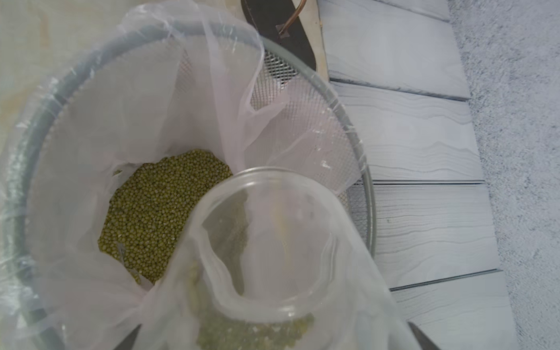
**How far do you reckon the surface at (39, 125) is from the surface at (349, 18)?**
57.7 cm

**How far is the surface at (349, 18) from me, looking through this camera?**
55.6 cm

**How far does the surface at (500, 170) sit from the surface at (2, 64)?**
70.8 cm

